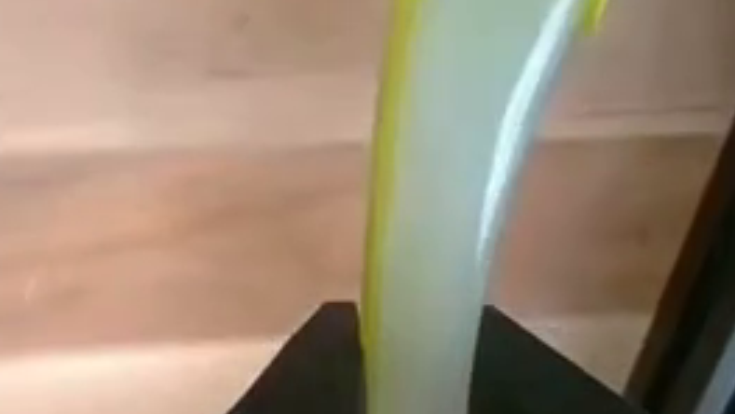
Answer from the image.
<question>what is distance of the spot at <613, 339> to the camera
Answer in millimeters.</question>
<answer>195 millimeters</answer>
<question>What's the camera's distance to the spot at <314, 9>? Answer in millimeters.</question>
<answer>134 millimeters</answer>
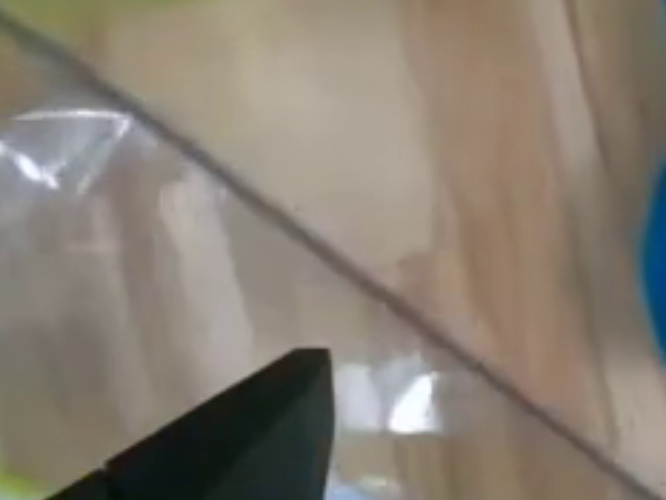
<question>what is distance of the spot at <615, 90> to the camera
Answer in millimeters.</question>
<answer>236 millimeters</answer>
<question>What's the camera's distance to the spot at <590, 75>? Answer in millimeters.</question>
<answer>237 millimeters</answer>
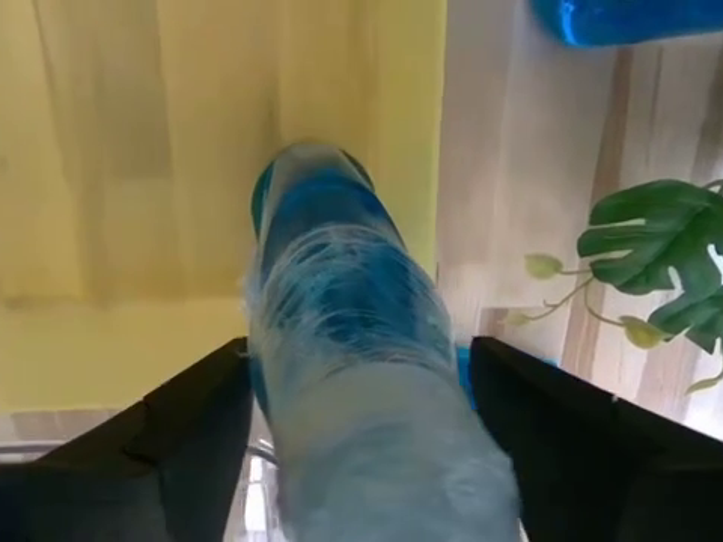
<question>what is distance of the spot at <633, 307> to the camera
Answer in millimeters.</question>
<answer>244 millimeters</answer>
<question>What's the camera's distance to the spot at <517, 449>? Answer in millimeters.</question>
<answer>87 millimeters</answer>
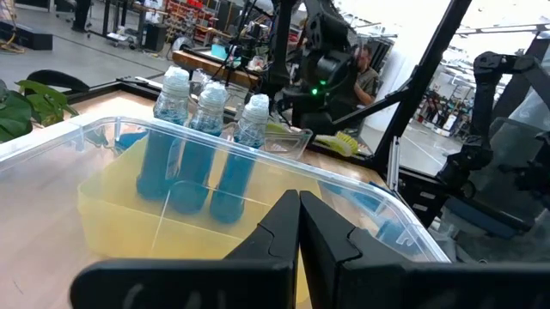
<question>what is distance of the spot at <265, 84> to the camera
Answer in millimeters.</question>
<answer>692 millimeters</answer>
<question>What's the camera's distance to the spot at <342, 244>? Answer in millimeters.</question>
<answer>65 millimeters</answer>
